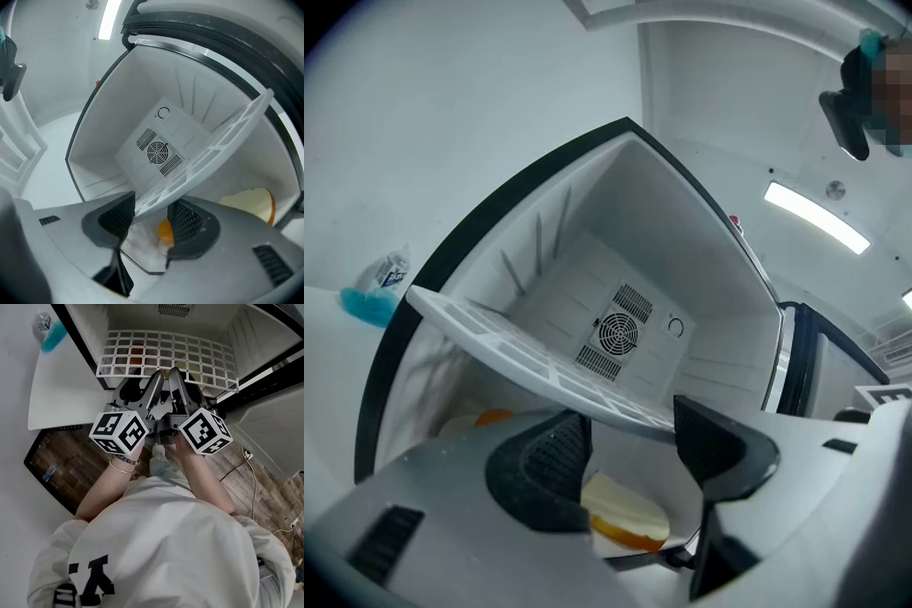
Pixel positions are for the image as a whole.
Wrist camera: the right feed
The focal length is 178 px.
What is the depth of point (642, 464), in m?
0.292
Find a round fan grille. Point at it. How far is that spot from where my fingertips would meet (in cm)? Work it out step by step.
Where the fingertips would meet: at (641, 386), depth ≈ 11.0 cm
Round fan grille: at (617, 334), depth ≈ 32.8 cm
Forward = object depth - fingertip depth = 32.8 - 11.0 = 21.8 cm
Right of the fingertips ≈ -2.9 cm
Down from the fingertips ≈ 0.2 cm
Straight-line distance = sqrt(forward^2 + right^2 + down^2) = sqrt(21.8^2 + (-2.9)^2 + 0.2^2) = 22.0 cm
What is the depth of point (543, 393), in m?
0.065
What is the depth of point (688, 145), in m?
1.554
